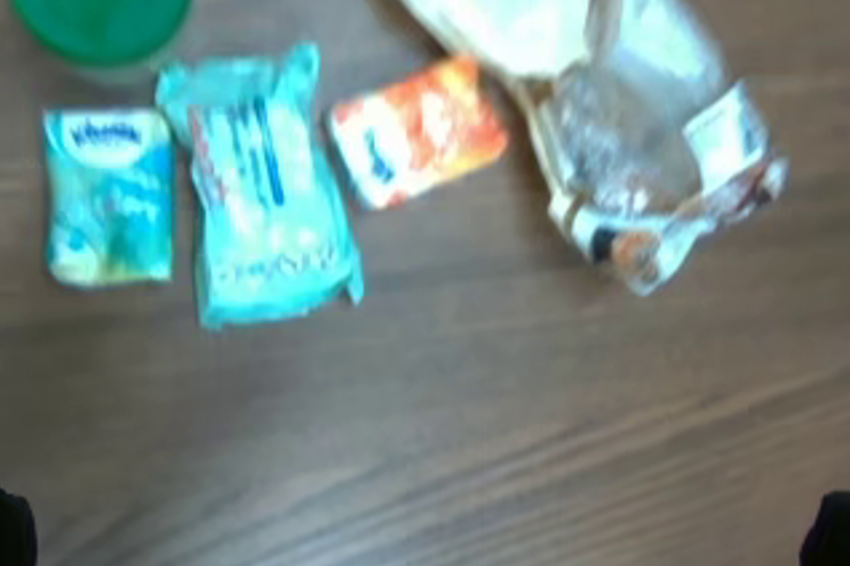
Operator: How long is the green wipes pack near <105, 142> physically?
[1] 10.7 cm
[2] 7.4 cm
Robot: [2] 7.4 cm
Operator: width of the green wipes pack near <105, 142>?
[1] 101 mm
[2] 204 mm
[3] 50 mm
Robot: [3] 50 mm
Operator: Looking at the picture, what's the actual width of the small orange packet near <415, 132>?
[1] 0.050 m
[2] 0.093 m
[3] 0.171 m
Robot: [1] 0.050 m
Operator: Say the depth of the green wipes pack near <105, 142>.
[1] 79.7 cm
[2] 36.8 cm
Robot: [2] 36.8 cm
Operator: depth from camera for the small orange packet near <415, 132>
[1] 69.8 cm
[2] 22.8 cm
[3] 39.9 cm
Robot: [3] 39.9 cm
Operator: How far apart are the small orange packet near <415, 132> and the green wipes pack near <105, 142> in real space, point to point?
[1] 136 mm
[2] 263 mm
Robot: [1] 136 mm
